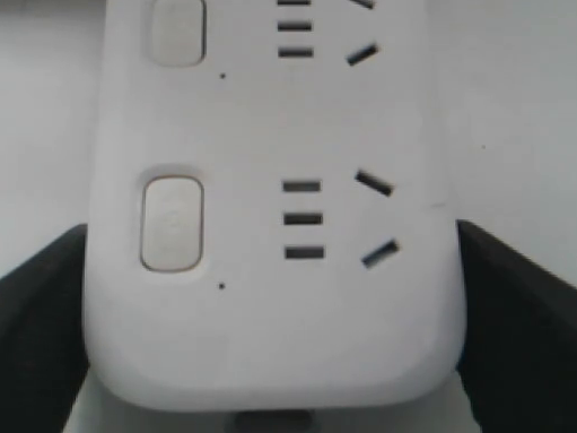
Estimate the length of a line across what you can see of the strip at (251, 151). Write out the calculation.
True size ≈ 6.6 cm
Edges: (95, 151), (443, 151)
Apparent size = 443 - 95 = 348 px
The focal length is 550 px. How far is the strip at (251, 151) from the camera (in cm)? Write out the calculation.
Distance from the camera = focal length × true size / apparent size = 550 × 6.6 / 348 = 10.4 cm
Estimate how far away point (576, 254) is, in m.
0.133
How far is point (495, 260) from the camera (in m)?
0.094
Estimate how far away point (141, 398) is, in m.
0.092
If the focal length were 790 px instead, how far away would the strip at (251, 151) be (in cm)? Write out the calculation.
Distance from the camera = focal length × true size / apparent size = 790 × 6.6 / 348 = 15.0 cm
